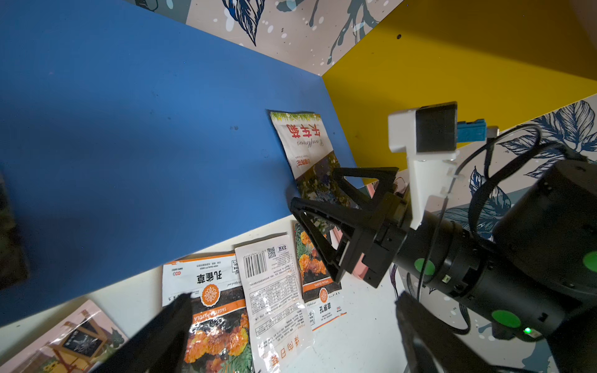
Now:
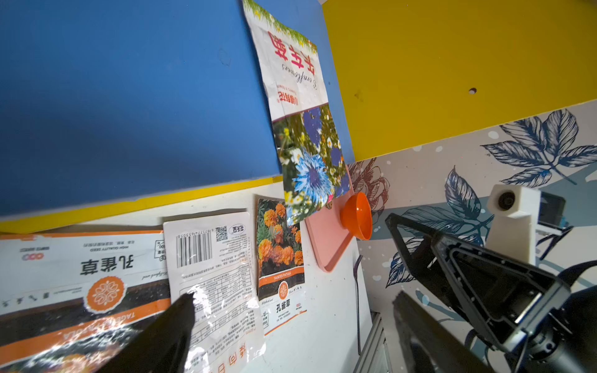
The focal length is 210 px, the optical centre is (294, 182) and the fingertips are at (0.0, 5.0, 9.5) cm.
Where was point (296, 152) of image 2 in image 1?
[312, 194]
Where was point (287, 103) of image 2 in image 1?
[303, 165]
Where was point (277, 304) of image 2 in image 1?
[320, 306]
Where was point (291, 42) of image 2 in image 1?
[301, 122]
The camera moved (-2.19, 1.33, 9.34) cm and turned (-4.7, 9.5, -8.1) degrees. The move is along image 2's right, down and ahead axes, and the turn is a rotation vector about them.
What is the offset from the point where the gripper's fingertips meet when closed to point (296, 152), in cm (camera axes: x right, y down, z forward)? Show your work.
In image 1: (312, 194)
Lens distortion: small, but non-square pixels can throw off triangulation
Depth by eye ≈ 15.0 cm
Right of the camera = (x - centre x) × depth / focal length = (296 - 294) × 15.0 / 210 = 0.1 cm
Down from the camera = (y - centre y) × depth / focal length = (152 - 182) × 15.0 / 210 = -2.1 cm
From the fingertips = (right, down, depth) - fingertips = (0.1, -2.1, 15.0) - (0.0, 5.0, 9.5) = (0.1, -7.1, 5.5) cm
Between the fingers? no
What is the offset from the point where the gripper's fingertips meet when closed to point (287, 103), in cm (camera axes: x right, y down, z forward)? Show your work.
In image 1: (303, 165)
Lens distortion: small
With the camera's turn undone = (303, 165) rotated by (4.7, -9.5, 8.1) degrees = (272, 146)
Parallax in y = 146 - 103 = 43 px
Pixels from centre = 146 - 182 = -36 px
Depth = (focal length × move down - pixels from centre × move ahead) / parallax = (210 × 1.33 - (-36) × 9.34) / 43 = (279.3 - (-336.24)) / 43 = 615.54 / 43 = 14.3 cm
Right of the camera ≈ -0.5 cm
Down from the camera ≈ -5.0 cm
From the fingertips = (right, down, depth) - fingertips = (-0.5, -5.0, 14.3) - (0.0, 5.0, 9.5) = (-0.5, -10.0, 4.8) cm
Between the fingers? no
